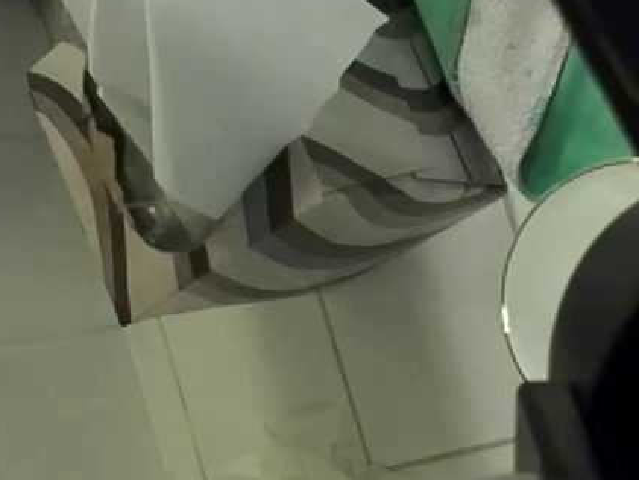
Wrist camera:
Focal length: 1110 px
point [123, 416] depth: 24.4 in.
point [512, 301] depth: 14.4 in.
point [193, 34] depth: 13.4 in.
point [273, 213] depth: 15.5 in.
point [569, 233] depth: 14.5 in.
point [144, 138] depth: 16.1 in.
